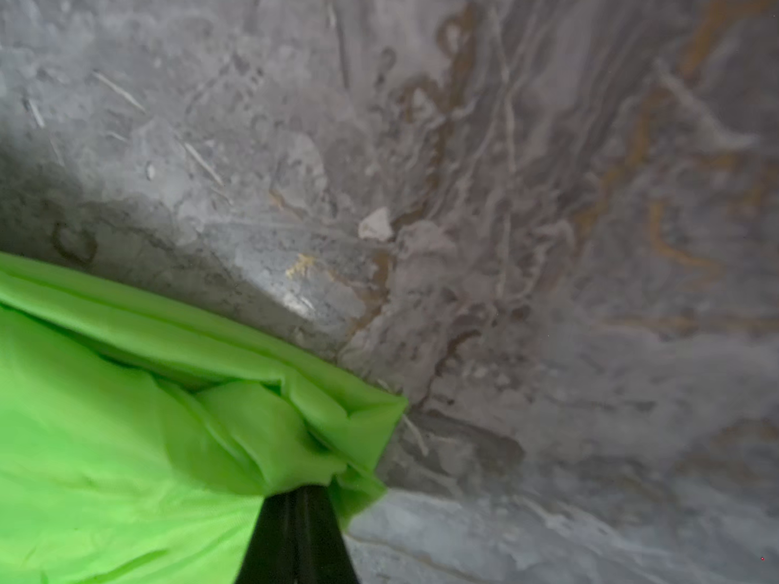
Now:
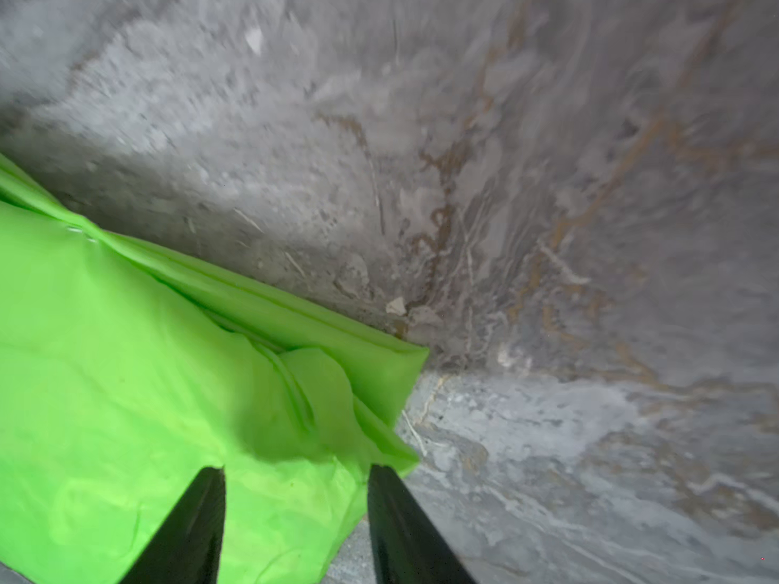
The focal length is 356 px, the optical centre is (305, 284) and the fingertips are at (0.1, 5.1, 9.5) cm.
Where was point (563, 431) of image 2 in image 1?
[655, 418]
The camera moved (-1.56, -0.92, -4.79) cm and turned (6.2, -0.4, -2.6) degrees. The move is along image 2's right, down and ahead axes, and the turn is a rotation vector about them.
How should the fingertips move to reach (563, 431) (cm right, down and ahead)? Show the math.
Same point in image 1: (655, 418)
Lens distortion: small
Corrected for the turn = (655, 418) rotated by (-6.2, 0.4, 2.6) degrees = (670, 482)
Disparity in x = 670 - 563 = 107 px
Pixels from centre = 670 - 305 = 365 px
Depth = (focal length * move right - pixels from centre * move ahead) / disparity = (356 * (-1.56) - 365 * (-4.79)) / 107 = (-555.36 - (-1748.35)) / 107 = 1192.99 / 107 = 11.1 cm
Right of the camera ~ 8.1 cm
Down from the camera ~ 4.3 cm
From the fingertips = (right, down, depth) - fingertips = (8.1, 4.3, 11.1) - (0.1, 5.1, 9.5) = (8.0, -0.8, 1.6) cm
Would closing now pinch that exact spot? no
